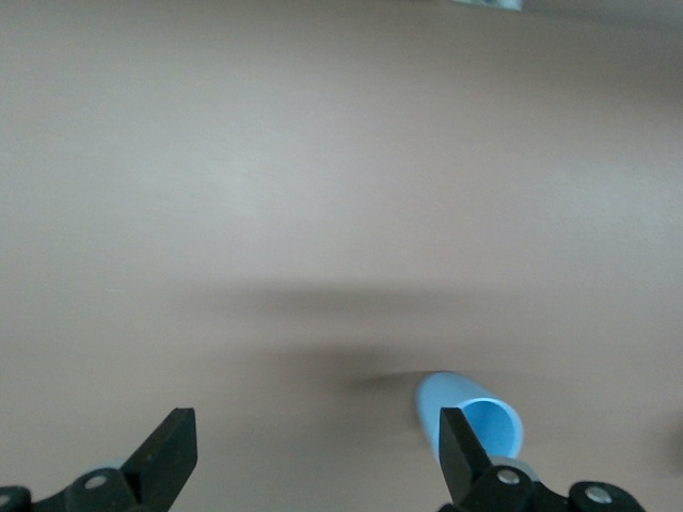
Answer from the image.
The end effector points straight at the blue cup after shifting 15 centimeters right and 10 centimeters down.
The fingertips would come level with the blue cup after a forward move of 21 centimeters.
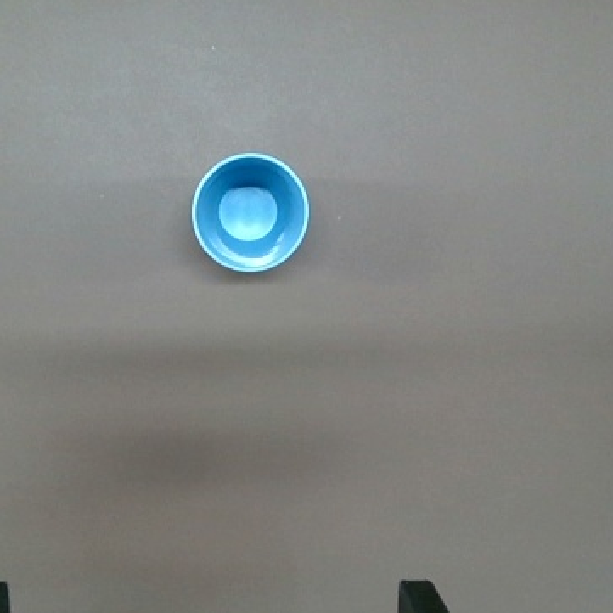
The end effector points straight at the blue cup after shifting 1 centimeter right and 14 centimeters up.
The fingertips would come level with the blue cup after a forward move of 38 centimeters.
